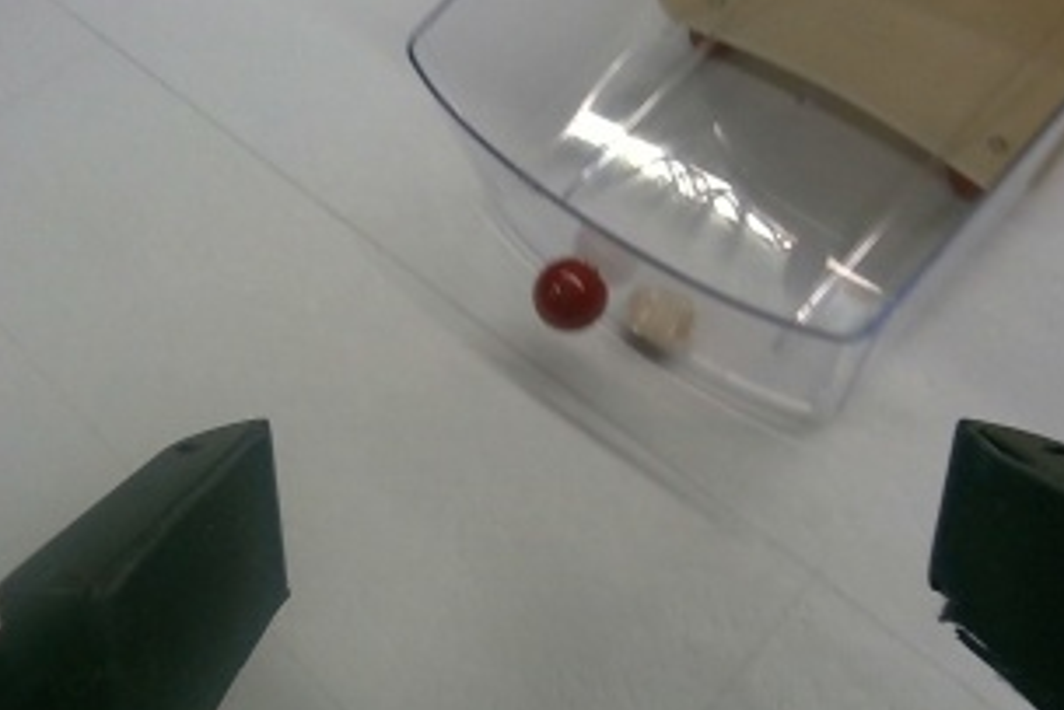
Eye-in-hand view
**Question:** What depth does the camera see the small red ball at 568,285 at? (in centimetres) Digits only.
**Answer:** 17.1

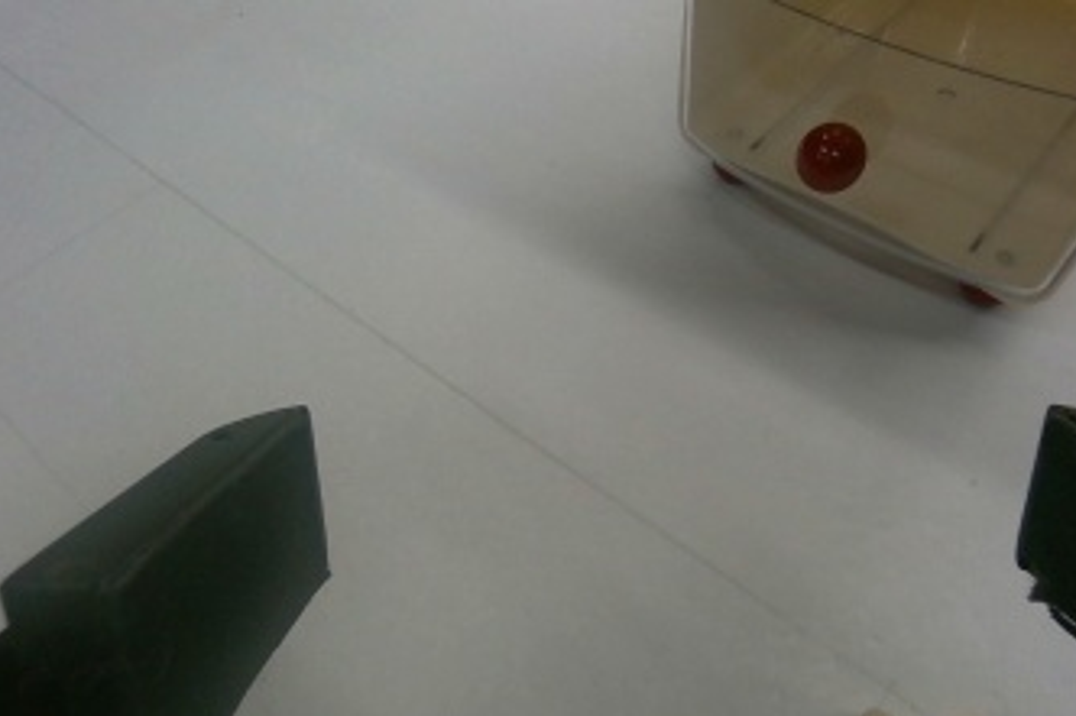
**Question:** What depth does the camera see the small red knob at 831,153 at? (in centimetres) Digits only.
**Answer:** 17.5

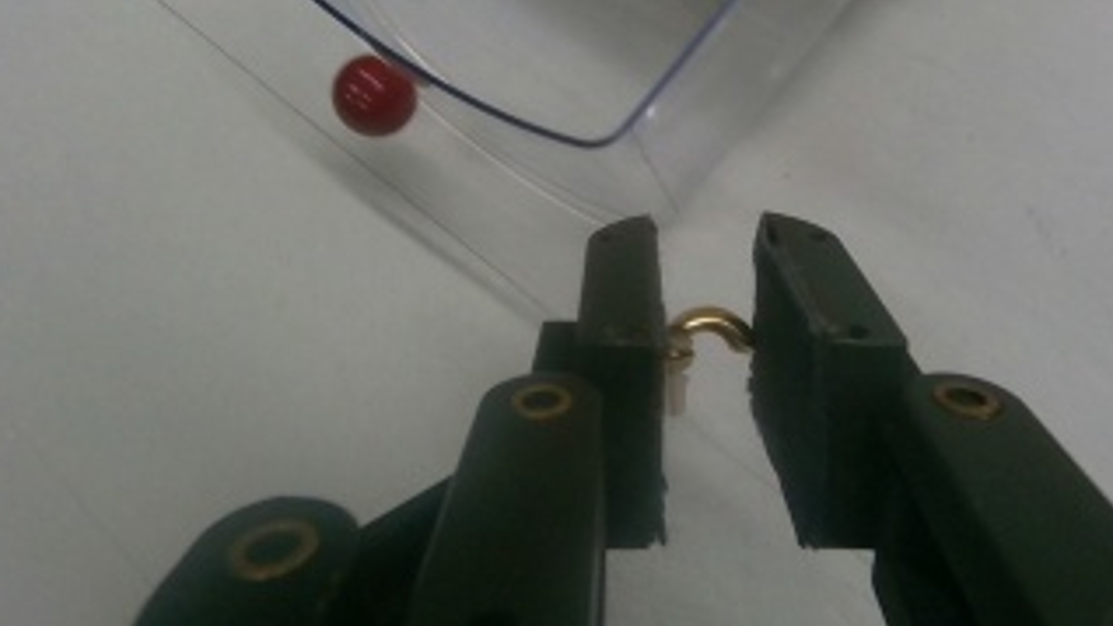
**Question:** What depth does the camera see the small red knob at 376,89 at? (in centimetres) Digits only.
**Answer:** 15.4

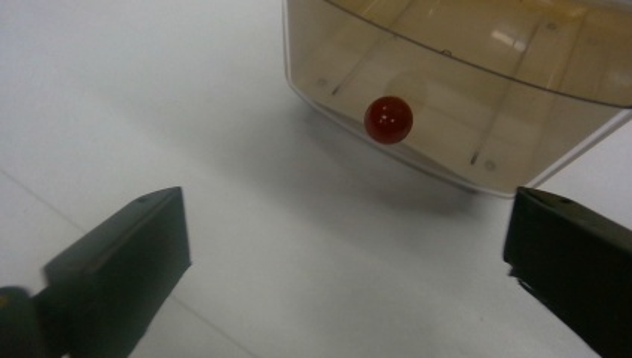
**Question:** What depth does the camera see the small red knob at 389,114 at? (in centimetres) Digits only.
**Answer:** 11.4

